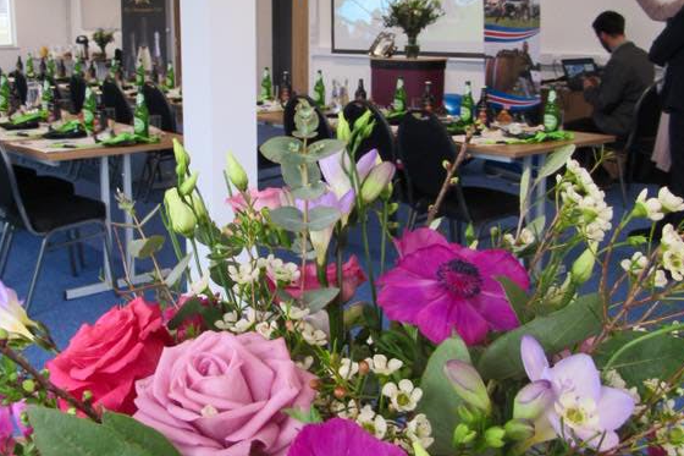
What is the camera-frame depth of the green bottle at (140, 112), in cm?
501.6
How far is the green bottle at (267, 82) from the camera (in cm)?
708.2
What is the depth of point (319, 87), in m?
6.64
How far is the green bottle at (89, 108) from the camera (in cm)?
539.1
